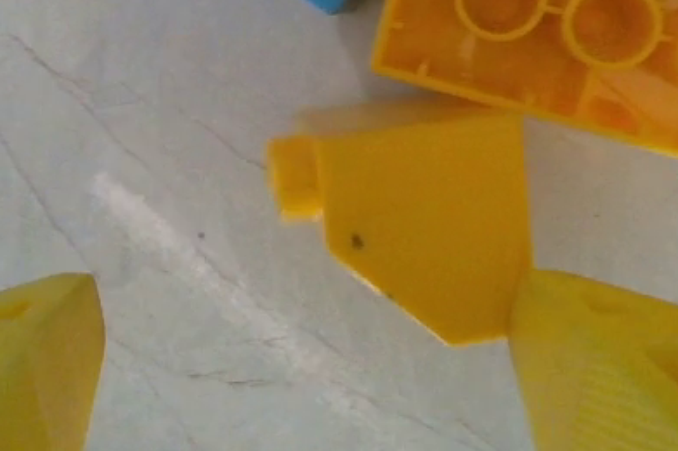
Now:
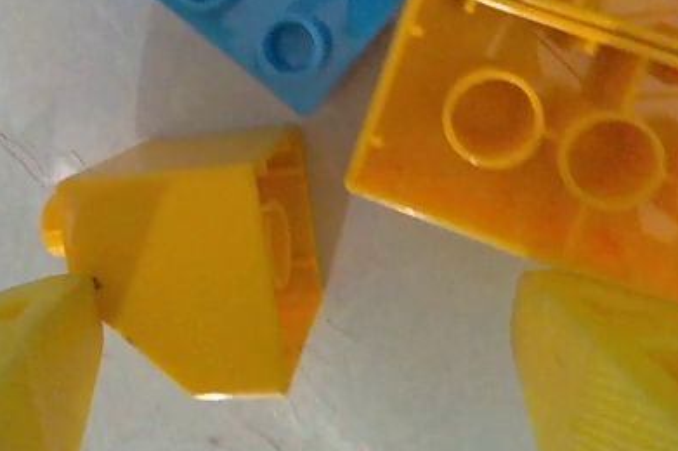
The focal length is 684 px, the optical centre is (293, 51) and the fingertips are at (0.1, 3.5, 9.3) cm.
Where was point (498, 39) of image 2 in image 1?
out of view
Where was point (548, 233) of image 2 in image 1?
[560, 100]
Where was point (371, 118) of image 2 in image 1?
[390, 5]
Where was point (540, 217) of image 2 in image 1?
[550, 84]
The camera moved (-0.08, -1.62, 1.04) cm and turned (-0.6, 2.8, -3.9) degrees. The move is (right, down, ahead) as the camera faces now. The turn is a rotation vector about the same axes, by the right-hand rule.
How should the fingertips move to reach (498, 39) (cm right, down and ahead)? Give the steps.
Same point in image 1: out of view, so can't triangulate
Depth ≈ 9.5 cm
Right of the camera = (x - centre x) · depth / focal length = (498 - 293) · 9.5 / 684 = 2.8 cm
Down from the camera = (y - centre y) · depth / focal length = (39 - 51) · 9.5 / 684 = -0.2 cm
Offset = (right, down, depth) - fingertips = (2.8, -0.2, 9.5) - (0.1, 3.5, 9.3) = (2.7, -3.7, 0.2) cm
Is that point where the fingertips would close? no
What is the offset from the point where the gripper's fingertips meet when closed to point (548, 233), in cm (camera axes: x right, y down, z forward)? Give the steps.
Same point in image 1: (560, 100)
Lens distortion: small
Corrected for the turn = (560, 100) rotated by (0.6, -2.8, 3.9) degrees = (518, 109)
Parallax in y = 109 - 233 = -124 px
Pixels from centre = 109 - 51 = 58 px
Depth = (focal length · move down - pixels from centre · move ahead) / parallax = (684 · (-1.62) - 58 · 1.04) / (-124) = (-1108.08 - 60.32) / (-124) = -1168.4 / (-124) = 9.4 cm
Right of the camera = (x - centre x) · depth / focal length = (548 - 293) · 9.4 / 684 = 3.5 cm
Down from the camera = (y - centre y) · depth / focal length = (233 - 51) · 9.4 / 684 = 2.5 cm
Offset = (right, down, depth) - fingertips = (3.5, 2.5, 9.4) - (0.1, 3.5, 9.3) = (3.4, -1.0, 0.1) cm
Is that point where the fingertips would close? maybe
